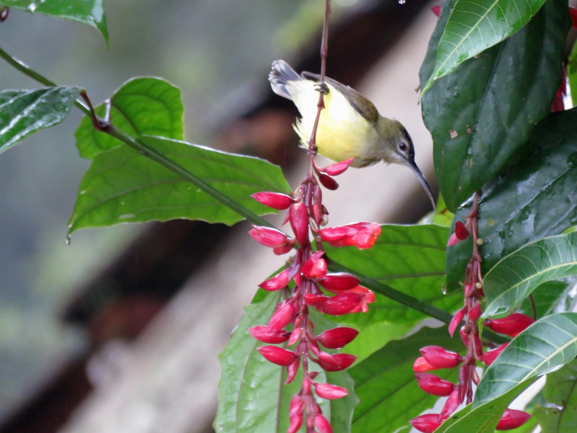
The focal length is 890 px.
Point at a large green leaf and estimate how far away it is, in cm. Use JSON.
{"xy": [165, 188], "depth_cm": 31.7}
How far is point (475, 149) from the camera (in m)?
0.272
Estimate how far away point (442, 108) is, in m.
0.273
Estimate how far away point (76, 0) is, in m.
0.270
